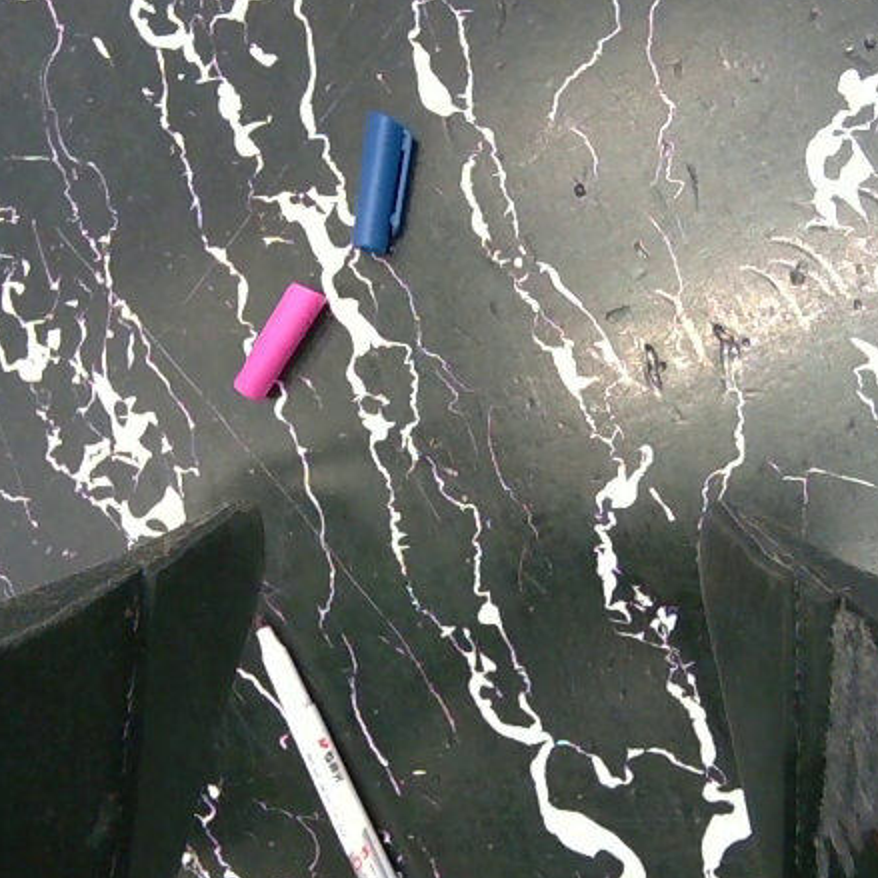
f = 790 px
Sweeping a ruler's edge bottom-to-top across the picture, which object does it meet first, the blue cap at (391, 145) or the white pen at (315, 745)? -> The white pen
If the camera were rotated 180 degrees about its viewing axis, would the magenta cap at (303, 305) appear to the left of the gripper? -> No
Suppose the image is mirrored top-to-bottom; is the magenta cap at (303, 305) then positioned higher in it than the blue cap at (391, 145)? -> Yes
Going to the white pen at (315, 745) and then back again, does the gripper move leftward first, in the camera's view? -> Yes
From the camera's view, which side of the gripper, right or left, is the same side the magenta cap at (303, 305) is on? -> Left
